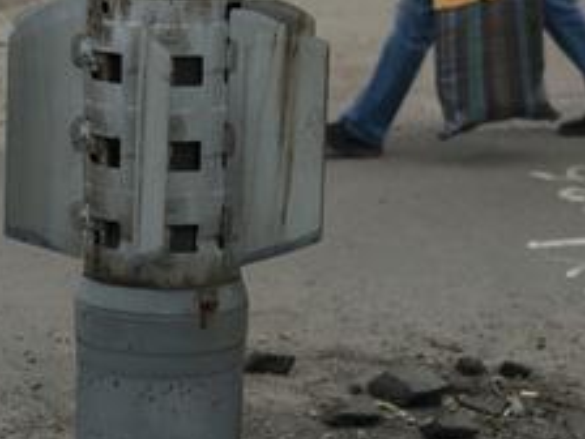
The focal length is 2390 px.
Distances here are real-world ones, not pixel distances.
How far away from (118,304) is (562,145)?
15.3 feet

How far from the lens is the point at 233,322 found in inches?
168

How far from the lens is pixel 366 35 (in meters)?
10.5

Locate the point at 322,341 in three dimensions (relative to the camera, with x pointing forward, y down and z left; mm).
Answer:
(6429, 326, -80)

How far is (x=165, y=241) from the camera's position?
411 cm

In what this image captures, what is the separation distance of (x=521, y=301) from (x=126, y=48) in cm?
300

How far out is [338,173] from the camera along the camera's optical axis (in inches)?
326

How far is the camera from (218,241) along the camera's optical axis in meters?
4.14

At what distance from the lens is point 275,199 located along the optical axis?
164 inches

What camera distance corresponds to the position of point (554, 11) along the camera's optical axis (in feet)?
28.3

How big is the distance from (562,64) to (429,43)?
5.75 ft

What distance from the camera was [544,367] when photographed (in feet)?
20.4

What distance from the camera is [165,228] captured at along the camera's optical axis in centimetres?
409

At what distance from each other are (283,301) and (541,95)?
1854 mm

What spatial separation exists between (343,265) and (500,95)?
1341 millimetres

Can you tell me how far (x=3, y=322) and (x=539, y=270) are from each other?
5.32ft

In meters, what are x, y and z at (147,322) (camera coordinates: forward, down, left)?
(4.20, 0.18, 0.25)

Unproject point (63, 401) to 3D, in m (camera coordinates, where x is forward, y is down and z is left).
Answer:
(5.90, 0.45, 0.56)
